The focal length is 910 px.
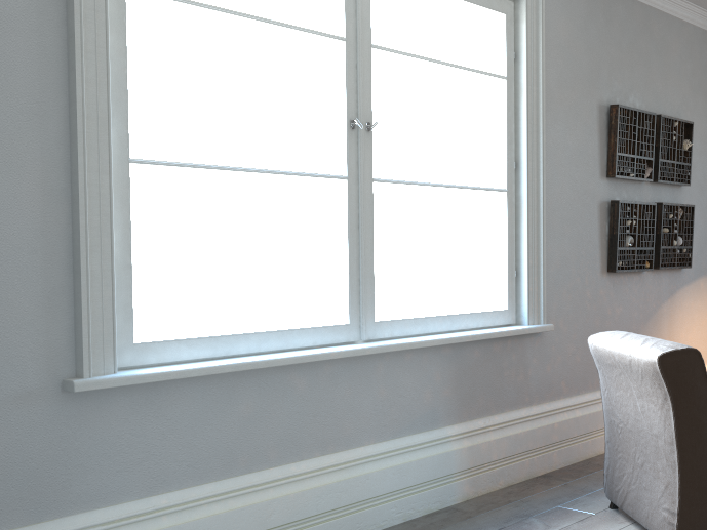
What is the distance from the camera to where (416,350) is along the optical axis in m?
3.97

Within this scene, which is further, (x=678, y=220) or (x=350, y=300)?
(x=678, y=220)

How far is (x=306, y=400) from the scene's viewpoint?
3512 mm

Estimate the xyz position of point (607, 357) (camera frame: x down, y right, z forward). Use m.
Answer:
(0.39, 1.07, 3.75)

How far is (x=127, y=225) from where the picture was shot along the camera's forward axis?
3.01 m

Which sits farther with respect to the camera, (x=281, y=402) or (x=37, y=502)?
(x=281, y=402)

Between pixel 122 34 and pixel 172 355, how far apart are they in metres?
1.06

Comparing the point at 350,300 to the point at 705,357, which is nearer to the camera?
the point at 350,300

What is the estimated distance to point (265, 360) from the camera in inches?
129

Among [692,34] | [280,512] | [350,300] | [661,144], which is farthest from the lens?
[692,34]

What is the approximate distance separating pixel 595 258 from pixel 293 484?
2442 mm

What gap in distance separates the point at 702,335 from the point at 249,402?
3.93m

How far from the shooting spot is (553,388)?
4.77m

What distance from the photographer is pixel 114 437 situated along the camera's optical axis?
2930 mm

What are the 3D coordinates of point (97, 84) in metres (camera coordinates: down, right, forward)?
(-0.55, -0.78, 2.88)

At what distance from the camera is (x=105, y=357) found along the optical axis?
289 centimetres

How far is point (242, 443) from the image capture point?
10.8ft

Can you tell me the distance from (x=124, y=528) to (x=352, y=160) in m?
1.68

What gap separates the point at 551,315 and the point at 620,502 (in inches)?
48.3

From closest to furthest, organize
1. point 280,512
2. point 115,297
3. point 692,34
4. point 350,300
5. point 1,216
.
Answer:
point 1,216 < point 115,297 < point 280,512 < point 350,300 < point 692,34

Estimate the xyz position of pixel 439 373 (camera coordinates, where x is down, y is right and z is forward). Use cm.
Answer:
(49, 39, 409)

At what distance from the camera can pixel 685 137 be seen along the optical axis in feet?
19.1

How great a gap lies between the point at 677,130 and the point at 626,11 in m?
0.84
